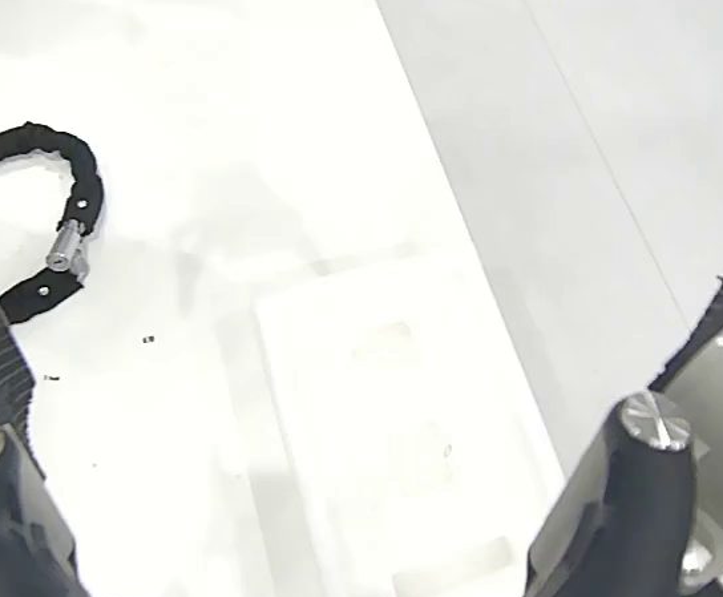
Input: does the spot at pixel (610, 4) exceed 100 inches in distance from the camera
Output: No
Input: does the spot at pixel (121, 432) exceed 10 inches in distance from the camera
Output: Yes
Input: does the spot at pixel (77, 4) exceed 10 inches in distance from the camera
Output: Yes
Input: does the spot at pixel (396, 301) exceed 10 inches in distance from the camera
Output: Yes
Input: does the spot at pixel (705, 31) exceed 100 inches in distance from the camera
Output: No
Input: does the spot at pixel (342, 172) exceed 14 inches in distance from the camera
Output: Yes
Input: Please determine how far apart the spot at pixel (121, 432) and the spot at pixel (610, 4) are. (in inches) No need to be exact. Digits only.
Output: 61
